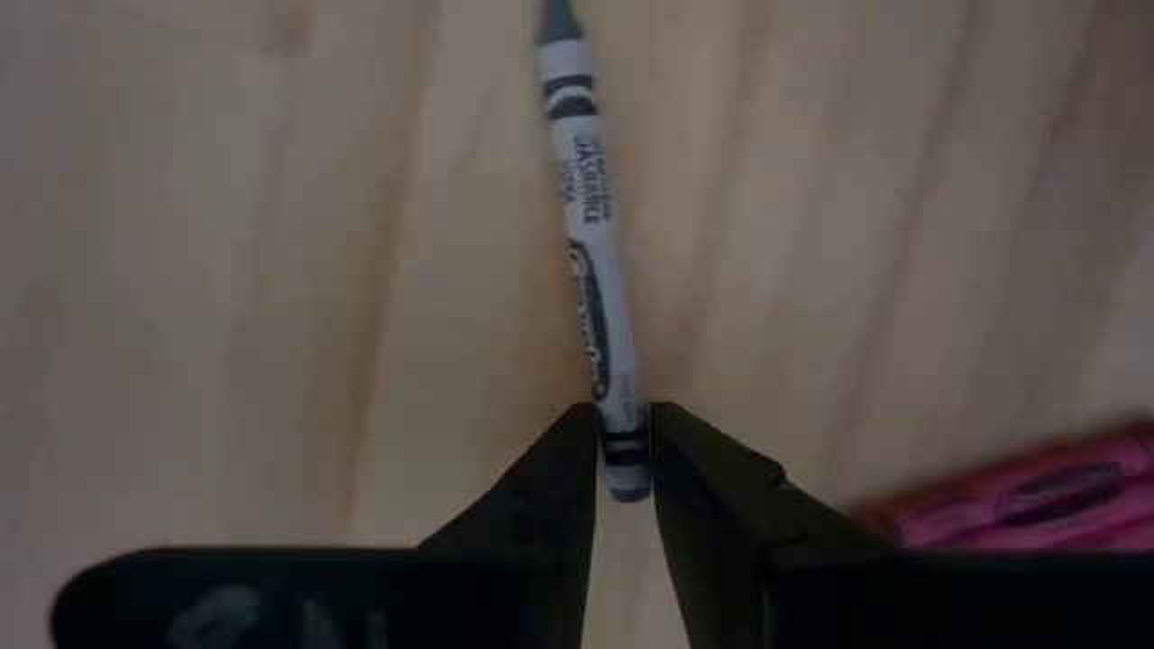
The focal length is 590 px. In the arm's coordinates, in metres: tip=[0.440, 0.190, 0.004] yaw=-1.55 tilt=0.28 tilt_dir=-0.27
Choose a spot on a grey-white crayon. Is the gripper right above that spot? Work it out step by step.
Grey-white crayon: at (592, 271)
Where the gripper would land: (634, 431)
Gap right in the image ≈ -0.008 m
Gap up in the image ≈ 0.030 m
Image right, in the arm's axes = (cos(yaw), sin(yaw)) = (cos(-1.55), sin(-1.55)) = (0.021, -1.000)
Image up, in the arm's axes = (-sin(yaw), cos(yaw)) = (1.000, 0.021)
Move = gap right * image right + gap up * image up = -0.008 * (0.021, -1.000) + 0.030 * (1.000, 0.021) = (0.030, 0.009) m
Goal = tip + move = (0.440, 0.190) + (0.030, 0.009) = (0.470, 0.199) m
Length of the move = sqrt(0.030^2 + 0.009^2) = 0.031 m
Lined up (within 0.02 m)? 0.031 >= 0.02, so no
